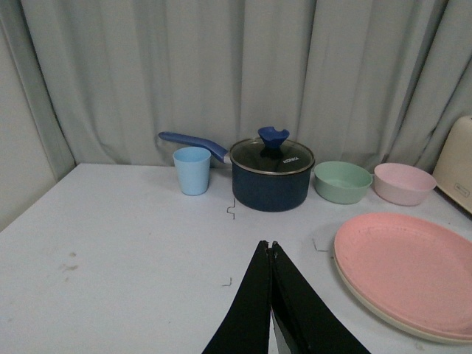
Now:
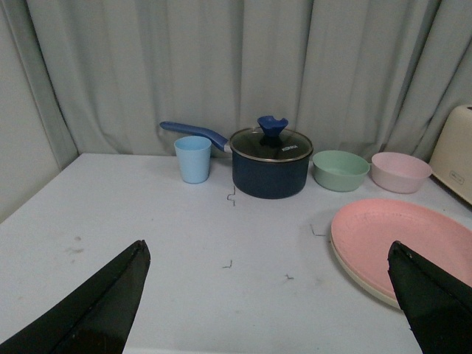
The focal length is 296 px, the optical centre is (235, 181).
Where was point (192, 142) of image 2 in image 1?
[192, 154]
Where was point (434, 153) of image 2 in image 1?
[438, 164]
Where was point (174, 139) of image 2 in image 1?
[173, 150]
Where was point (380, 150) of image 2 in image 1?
[382, 160]
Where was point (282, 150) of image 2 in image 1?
[283, 162]
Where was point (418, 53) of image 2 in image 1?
[421, 63]
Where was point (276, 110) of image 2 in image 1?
[277, 120]
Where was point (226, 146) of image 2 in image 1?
[226, 157]
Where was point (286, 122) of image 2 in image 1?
[287, 133]
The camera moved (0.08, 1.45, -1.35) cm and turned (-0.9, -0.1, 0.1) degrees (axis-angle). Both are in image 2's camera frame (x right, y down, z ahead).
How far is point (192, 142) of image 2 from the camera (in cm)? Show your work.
In image 1: (192, 154)
Lens distortion: small
Without the rotation = (192, 154) rotated by (0.9, 0.1, -0.1) degrees = (192, 149)
Shift in y = 149 − 142 = 7 px, too small to triangulate
Estimated depth ≈ 64.1 cm
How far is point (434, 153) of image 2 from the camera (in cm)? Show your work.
In image 1: (438, 164)
Lens distortion: small
Without the rotation = (438, 164) rotated by (0.9, 0.1, -0.1) degrees = (439, 159)
Shift in y = 159 − 153 = 6 px, too small to triangulate
Estimated depth ≈ 65.5 cm
